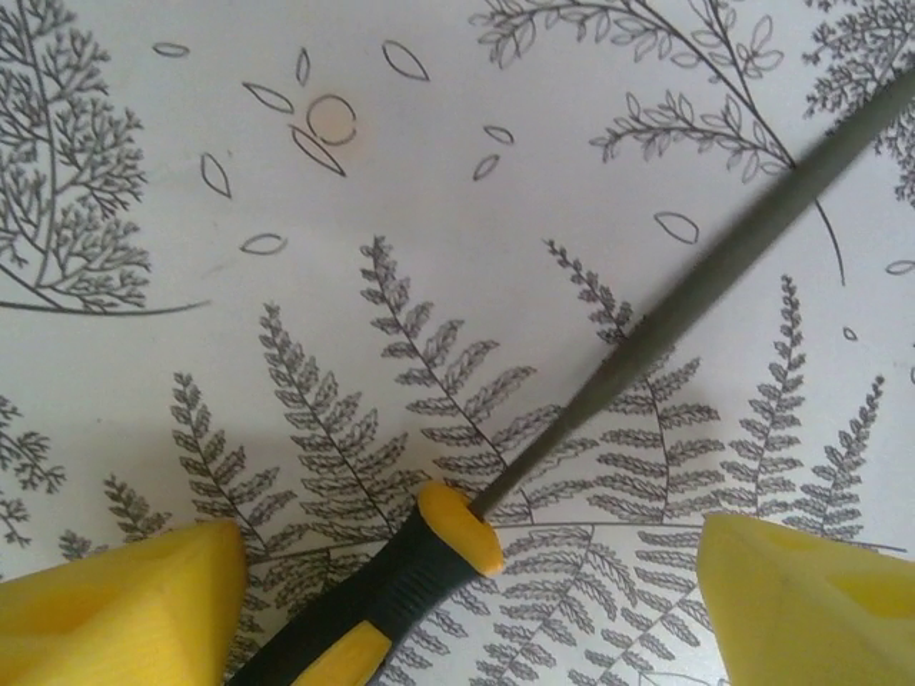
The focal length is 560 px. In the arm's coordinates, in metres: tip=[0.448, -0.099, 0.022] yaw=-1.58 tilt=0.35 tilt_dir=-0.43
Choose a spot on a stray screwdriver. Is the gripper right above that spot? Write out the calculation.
Stray screwdriver: at (408, 586)
Where the gripper would land: (473, 547)
Offset right in the image ≈ -0.012 m
Offset up in the image ≈ -0.005 m
Image right, in the arm's axes = (cos(yaw), sin(yaw)) = (cos(-1.58), sin(-1.58)) = (-0.009, -1.000)
Image up, in the arm's axes = (-sin(yaw), cos(yaw)) = (1.000, -0.009)
Move = offset right × image right + offset up × image up = -0.012 × (-0.009, -1.000) + (-0.005) × (1.000, -0.009) = (-0.005, 0.012) m
New position = tip + move = (0.448, -0.099) + (-0.005, 0.012) = (0.443, -0.087) m
Distance to move = √((-0.005)² + 0.012²) = 0.013 m
Lined up (within 0.02 m)? 0.013 < 0.02, so yes
